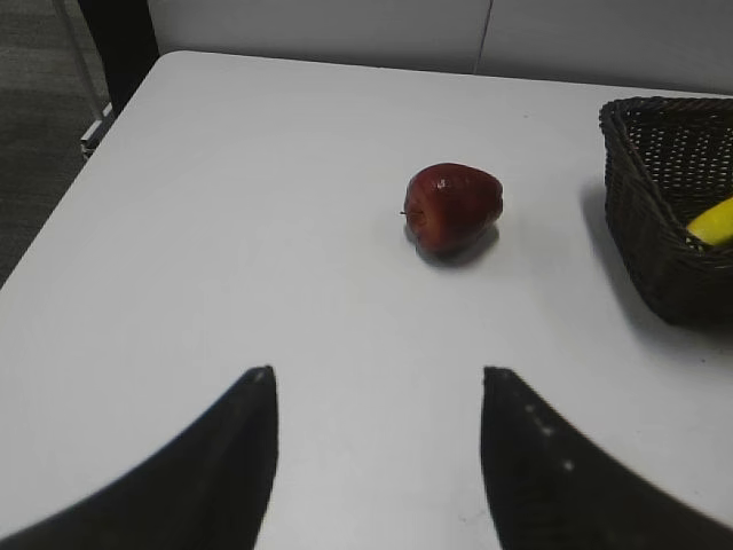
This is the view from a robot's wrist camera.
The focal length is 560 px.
Question: Does the extended centerline of the gripper come within 2 inches of the dark red apple-like fruit? (Y/N)
Answer: N

Question: What's the remaining forward stroke to the banana?
Answer: ~13.2 inches

Question: Give the depth of the dark red apple-like fruit relative to the camera.
Answer: ~17.8 inches

Question: gripper pushed 8 inches where it points... still short of the basket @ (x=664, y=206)? (Y/N)
Answer: Y

Question: For alignment with the basket, is a rightward move of the end effector required? (Y/N)
Answer: Y

Question: Give the lateral move that would center the gripper on the banana.
Answer: right 10.7 inches

